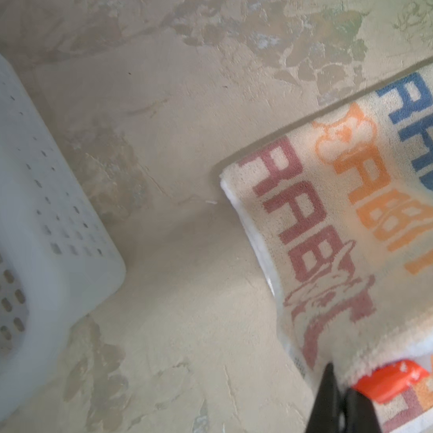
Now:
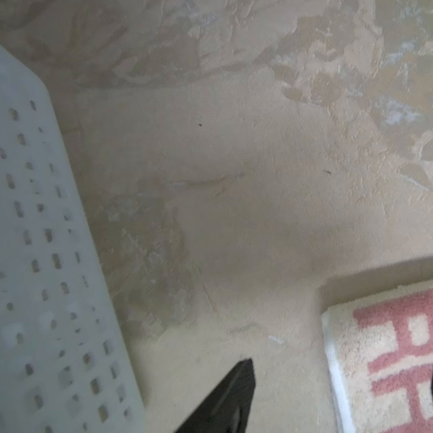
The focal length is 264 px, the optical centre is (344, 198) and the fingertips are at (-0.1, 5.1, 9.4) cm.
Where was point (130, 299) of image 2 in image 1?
[100, 199]
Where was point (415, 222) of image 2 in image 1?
[290, 107]
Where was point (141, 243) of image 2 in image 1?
[101, 159]
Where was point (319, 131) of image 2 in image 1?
[214, 62]
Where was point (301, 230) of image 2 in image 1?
[214, 127]
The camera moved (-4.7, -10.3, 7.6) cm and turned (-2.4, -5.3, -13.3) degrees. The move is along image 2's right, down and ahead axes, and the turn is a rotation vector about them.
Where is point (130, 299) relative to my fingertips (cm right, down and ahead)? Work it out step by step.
Same point in image 1: (100, 199)
Lens distortion: small
Corrected for the turn = (100, 199) rotated by (2.4, 5.3, 13.3) degrees = (148, 139)
Disparity in y = 139 − 299 = -160 px
Pixels from centre = 139 − 198 = -59 px
Depth = (focal length × move down − pixels from centre × move ahead) ÷ disparity = (264 × (-10.3) − (-59) × 7.6) ÷ (-160) = (-2719.2 − (-448.4)) ÷ (-160) = -2270.8 ÷ (-160) = 14.2 cm
Right of the camera ≈ -11.5 cm
Down from the camera ≈ 5.1 cm
Offset = (right, down, depth) − fingertips = (-11.5, 5.1, 14.2) − (-0.1, 5.1, 9.4) = (-11.4, 0.0, 4.8) cm
Between the fingers? no
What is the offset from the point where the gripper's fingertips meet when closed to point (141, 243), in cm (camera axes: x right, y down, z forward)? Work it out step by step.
Same point in image 1: (101, 159)
Lens distortion: small
Corrected for the turn = (101, 159) rotated by (2.4, 5.3, 13.3) degrees = (155, 102)
Disparity in y = 102 − 243 = -141 px
Pixels from centre = 102 − 198 = -96 px
Depth = (focal length × move down − pixels from centre × move ahead) ÷ disparity = (264 × (-10.3) − (-96) × 7.6) ÷ (-141) = (-2719.2 − (-729.6)) ÷ (-141) = -1989.6 ÷ (-141) = 14.1 cm
Right of the camera = (x − centre x) × depth ÷ focal length = (141 − 344) × 14.1 ÷ 264 = -10.8 cm
Down from the camera = (y − centre y) × depth ÷ focal length = (243 − 198) × 14.1 ÷ 264 = 2.4 cm
Offset = (right, down, depth) − fingertips = (-10.8, 2.4, 14.1) − (-0.1, 5.1, 9.4) = (-10.7, -2.7, 4.7) cm
Between the fingers? no
